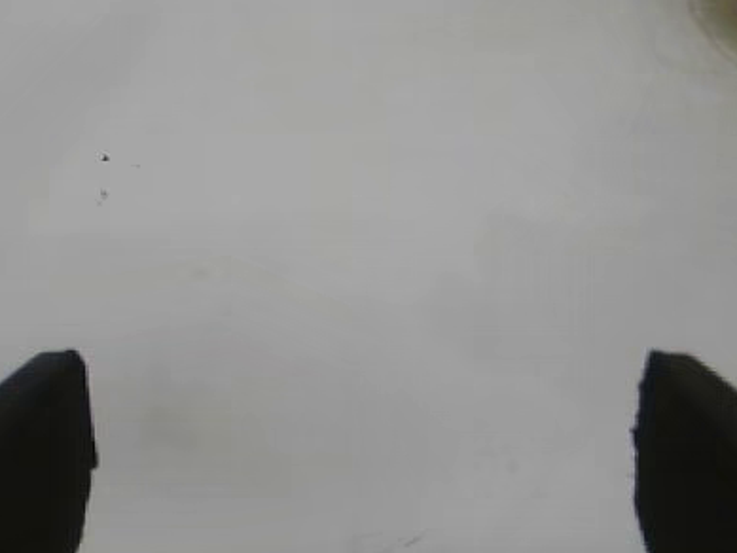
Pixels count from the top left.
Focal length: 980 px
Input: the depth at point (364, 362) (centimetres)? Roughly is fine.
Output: I'd estimate 39cm.
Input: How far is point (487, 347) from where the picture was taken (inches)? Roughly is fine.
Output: Looks like 15in.
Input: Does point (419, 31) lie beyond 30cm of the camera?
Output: yes
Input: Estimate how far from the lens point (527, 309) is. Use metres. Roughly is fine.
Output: About 0.40m from the camera.
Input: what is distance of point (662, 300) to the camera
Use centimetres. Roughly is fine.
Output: Its depth is about 40cm.
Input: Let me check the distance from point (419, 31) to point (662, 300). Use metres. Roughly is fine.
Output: 0.18m
